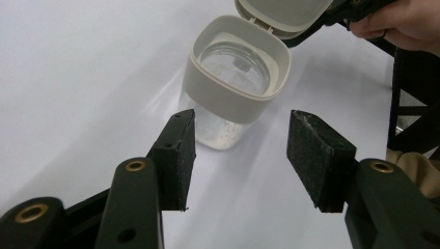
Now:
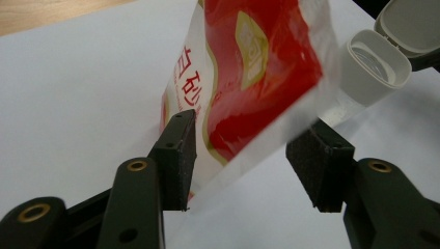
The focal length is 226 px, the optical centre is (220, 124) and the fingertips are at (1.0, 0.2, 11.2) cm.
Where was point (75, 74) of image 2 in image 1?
out of view
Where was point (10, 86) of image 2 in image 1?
out of view
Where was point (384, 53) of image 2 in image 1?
[257, 40]
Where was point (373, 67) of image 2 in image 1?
[249, 64]
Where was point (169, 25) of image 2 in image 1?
out of view
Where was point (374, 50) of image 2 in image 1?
[244, 38]
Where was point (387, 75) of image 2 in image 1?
[268, 68]
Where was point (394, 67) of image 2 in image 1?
[274, 56]
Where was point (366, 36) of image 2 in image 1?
[230, 25]
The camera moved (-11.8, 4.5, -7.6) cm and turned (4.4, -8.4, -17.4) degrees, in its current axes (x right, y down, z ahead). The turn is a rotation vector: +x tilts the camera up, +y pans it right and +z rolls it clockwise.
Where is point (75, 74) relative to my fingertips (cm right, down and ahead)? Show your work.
In image 1: out of view, so can't triangulate
Depth ≈ 24.8 cm
Right of the camera ≈ -16.1 cm
Down from the camera ≈ -5.6 cm
Offset = (right, down, depth) - fingertips = (-16.1, -5.6, 24.8) - (1.0, 0.2, 11.2) = (-17.1, -5.8, 13.6) cm
Would closing now pinch that exact spot? no
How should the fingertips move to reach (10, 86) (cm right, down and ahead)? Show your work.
In image 1: out of view, so can't triangulate
Depth ≈ 22.3 cm
Right of the camera ≈ -20.9 cm
Down from the camera ≈ -3.8 cm
Offset = (right, down, depth) - fingertips = (-20.9, -3.8, 22.3) - (1.0, 0.2, 11.2) = (-21.9, -4.0, 11.1) cm
Would closing now pinch that exact spot? no
